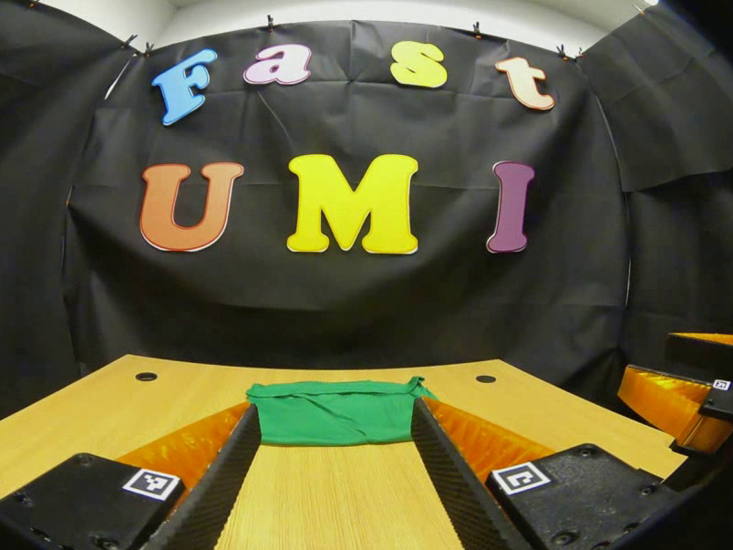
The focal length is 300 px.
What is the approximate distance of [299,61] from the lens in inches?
26.41

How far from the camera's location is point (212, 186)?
2.349ft

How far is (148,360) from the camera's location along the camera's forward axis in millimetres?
594

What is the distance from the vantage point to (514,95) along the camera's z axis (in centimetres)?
72.0

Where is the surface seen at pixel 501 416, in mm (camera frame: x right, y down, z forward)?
(276, 314, 472)

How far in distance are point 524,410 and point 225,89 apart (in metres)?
1.278

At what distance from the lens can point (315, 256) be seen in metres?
0.752

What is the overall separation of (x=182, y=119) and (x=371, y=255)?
781 mm

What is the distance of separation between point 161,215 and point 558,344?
52.18 inches

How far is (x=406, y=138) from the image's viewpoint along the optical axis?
71.9 centimetres

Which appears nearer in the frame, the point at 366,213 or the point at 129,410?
the point at 129,410

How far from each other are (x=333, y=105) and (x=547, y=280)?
88.3 cm

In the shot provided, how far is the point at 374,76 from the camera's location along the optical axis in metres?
0.685

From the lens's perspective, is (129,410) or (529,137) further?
(529,137)

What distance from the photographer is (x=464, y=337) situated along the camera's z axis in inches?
32.06

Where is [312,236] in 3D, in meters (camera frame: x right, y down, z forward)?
(-0.140, -0.113, 0.744)

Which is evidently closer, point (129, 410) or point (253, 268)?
point (129, 410)

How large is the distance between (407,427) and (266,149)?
853 mm

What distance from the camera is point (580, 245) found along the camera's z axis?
79.0cm

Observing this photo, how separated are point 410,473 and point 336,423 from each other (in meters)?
0.181

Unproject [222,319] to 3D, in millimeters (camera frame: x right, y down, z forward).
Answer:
(-395, 143, 731)
